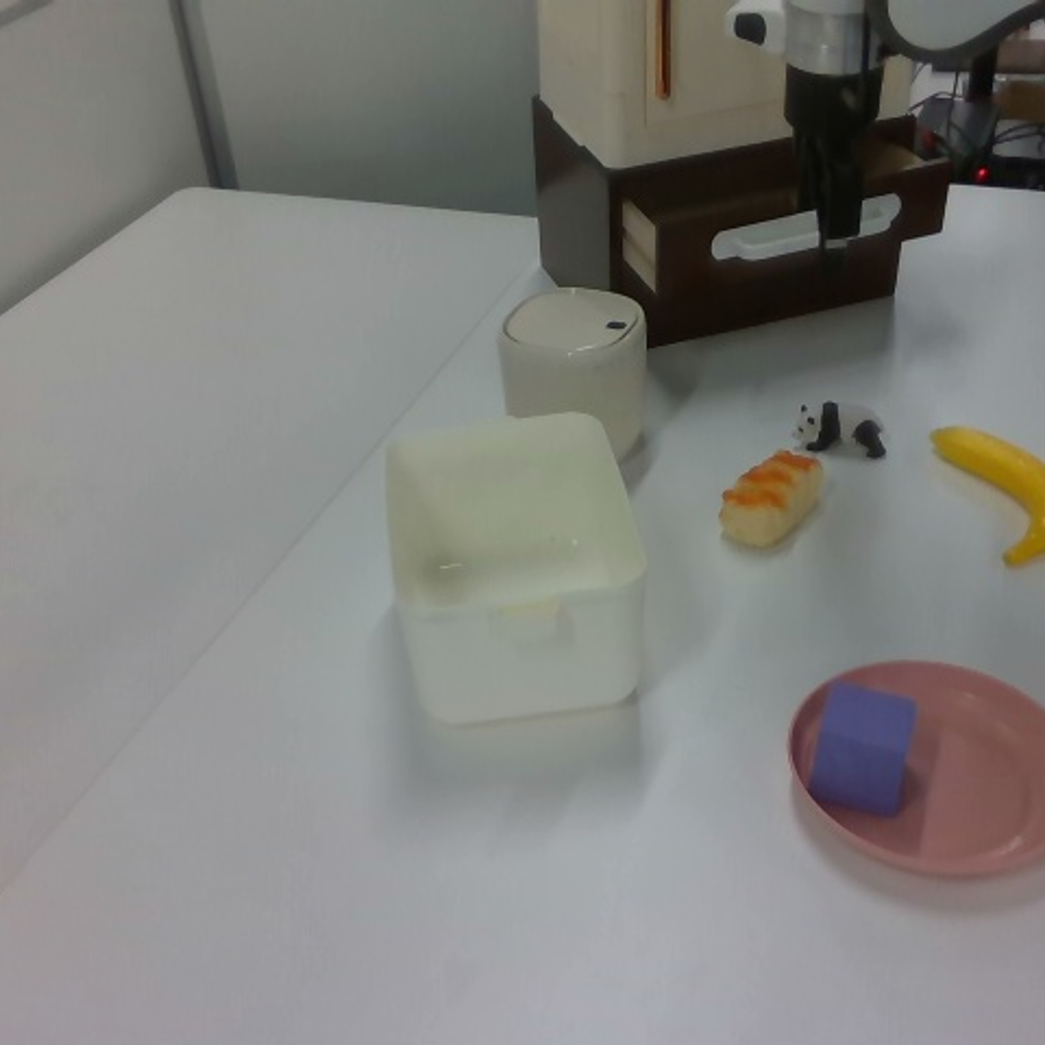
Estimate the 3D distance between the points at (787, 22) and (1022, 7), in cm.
20.4
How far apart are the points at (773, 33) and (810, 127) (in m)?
0.077
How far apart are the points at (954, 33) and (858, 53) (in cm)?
13.8
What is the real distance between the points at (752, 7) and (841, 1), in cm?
8.8
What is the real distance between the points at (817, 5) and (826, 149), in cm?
11.9
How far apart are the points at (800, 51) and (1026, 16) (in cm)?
19.4
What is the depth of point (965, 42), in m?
0.859
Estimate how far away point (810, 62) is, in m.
0.996
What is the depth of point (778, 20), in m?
1.001
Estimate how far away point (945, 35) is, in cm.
85.6
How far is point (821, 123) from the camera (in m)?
1.034
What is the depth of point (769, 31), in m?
1.017
